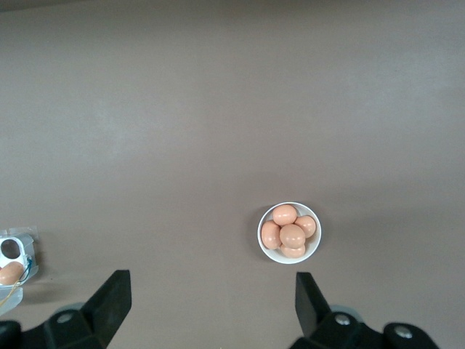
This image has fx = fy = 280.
Horizontal centring requires the white bowl at (x=312, y=243) to move toward the left.
Horizontal side of the orange-brown egg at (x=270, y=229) where the fingertips appear: left
